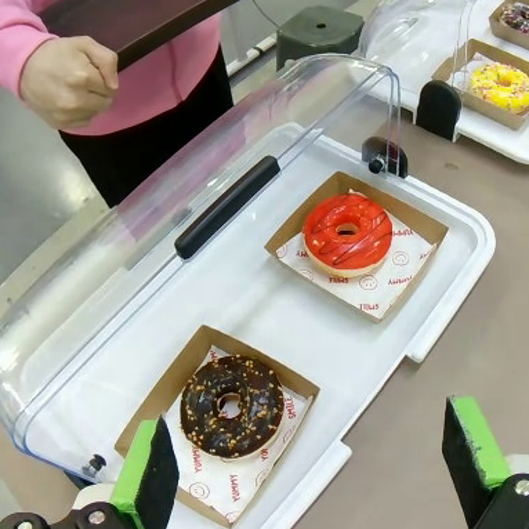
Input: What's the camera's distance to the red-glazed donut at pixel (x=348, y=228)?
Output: 51.1 centimeters
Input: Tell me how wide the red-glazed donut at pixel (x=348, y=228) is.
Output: 8.8 centimeters
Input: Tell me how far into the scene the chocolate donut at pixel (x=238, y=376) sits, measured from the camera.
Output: 42.4 centimeters
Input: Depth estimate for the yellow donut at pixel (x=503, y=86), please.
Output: 61.0 centimeters
